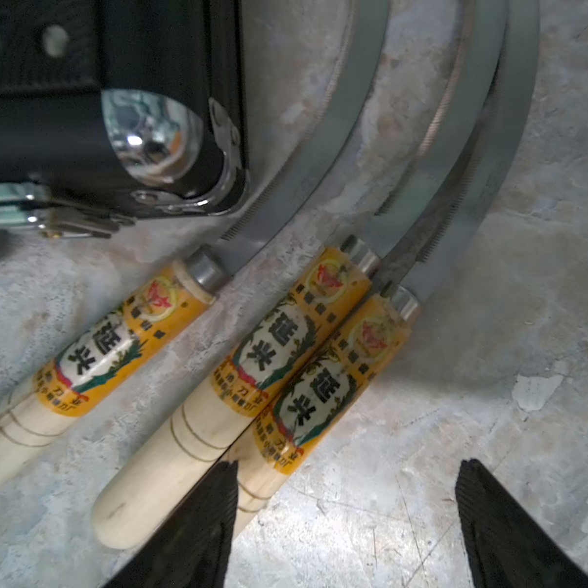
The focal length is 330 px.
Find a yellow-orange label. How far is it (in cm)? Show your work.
Pixel: (107, 356)
Opposite edges: (46, 405), (184, 287)
Size in the image = √((184 - 46)² + (405 - 287)²) = 182 px
Actual size ≈ 6.3 cm
Depth = focal length · actual size / size in the image = 330 · 6.3 / 182 = 11.4 cm
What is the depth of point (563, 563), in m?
0.061
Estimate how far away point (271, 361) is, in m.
0.115
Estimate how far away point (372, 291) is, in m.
0.127
